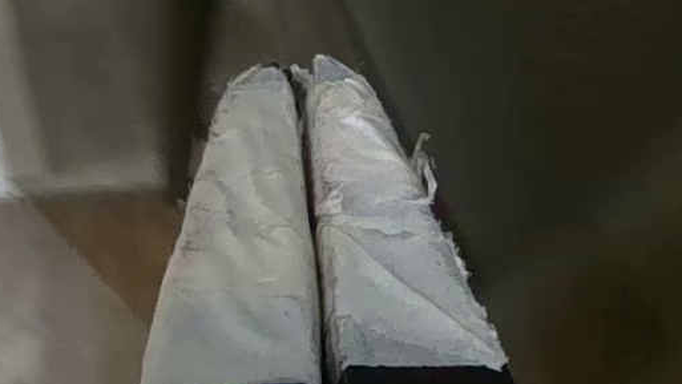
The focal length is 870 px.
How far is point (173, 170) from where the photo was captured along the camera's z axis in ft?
2.840

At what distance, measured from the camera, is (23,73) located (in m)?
0.736

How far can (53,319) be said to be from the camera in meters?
0.809

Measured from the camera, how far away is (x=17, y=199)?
2.838ft

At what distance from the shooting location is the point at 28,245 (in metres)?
0.842

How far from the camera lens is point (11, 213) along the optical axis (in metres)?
0.855

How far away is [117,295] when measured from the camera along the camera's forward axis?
0.833 metres
